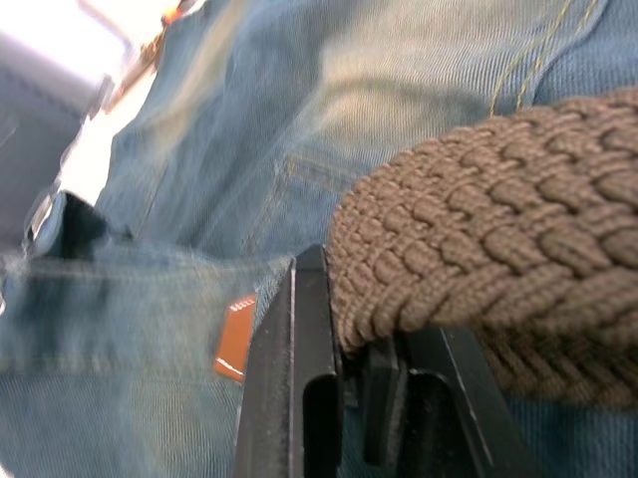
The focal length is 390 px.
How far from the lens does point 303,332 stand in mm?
65

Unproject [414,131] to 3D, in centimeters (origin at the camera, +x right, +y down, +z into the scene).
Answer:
(3.0, -3.3, 12.3)

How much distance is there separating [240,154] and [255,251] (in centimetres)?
6.2

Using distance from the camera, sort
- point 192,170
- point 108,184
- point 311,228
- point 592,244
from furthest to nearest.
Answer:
point 108,184 → point 192,170 → point 311,228 → point 592,244

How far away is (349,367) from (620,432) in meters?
0.05

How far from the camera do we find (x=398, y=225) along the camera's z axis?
0.06 metres

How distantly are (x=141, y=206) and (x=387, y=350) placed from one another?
8.51 inches

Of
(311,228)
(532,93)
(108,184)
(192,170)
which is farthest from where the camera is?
(108,184)

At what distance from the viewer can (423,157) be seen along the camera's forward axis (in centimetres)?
7.0

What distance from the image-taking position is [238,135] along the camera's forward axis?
0.19 meters

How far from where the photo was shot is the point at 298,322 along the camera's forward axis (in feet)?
0.22

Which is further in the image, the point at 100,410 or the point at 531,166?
the point at 100,410

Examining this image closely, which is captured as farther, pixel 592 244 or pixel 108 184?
pixel 108 184

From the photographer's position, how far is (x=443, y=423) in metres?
0.06

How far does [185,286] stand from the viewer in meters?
0.14

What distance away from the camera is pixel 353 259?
69mm

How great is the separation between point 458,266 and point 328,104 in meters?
0.12

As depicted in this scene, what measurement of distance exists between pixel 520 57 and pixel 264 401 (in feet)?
0.36

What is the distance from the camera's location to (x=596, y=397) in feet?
0.21

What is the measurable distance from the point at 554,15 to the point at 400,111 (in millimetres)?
50

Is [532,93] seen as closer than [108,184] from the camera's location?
Yes

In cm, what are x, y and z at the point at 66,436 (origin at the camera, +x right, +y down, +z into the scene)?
(-9.1, 7.2, 13.7)

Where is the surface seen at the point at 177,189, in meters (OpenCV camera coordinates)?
(-0.078, -0.025, 0.212)
